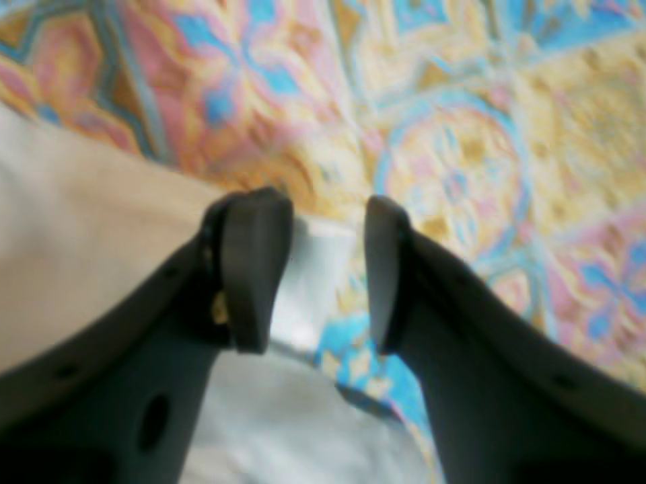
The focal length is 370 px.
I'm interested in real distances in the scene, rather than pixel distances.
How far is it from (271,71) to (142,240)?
0.101 meters

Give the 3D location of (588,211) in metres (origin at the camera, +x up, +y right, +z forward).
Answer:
(0.017, 0.151, 0.212)

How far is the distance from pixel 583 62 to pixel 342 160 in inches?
5.68

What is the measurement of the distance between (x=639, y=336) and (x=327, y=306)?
0.653ft

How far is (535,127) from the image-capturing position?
201mm

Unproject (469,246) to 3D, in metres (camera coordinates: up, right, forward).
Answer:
(-0.002, 0.080, 0.203)

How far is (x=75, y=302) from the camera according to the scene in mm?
172

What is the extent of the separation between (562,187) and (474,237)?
5.8 cm

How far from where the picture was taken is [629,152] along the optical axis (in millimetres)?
215

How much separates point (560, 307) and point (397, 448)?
0.415 feet

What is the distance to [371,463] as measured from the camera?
8.50 inches

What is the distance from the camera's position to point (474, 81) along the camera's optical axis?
0.629 feet

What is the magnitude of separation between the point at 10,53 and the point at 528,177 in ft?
0.834

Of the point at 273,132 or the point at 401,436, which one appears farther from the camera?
the point at 401,436

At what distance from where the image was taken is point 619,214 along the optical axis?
21.7cm

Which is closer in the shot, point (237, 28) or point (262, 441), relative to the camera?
point (237, 28)

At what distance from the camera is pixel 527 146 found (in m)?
0.202

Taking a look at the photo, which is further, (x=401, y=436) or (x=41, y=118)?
(x=401, y=436)

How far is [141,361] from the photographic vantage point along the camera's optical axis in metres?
0.063

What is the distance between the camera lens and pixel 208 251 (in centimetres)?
8.9

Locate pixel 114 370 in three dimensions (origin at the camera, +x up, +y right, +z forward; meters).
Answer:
(-0.020, -0.033, 0.057)
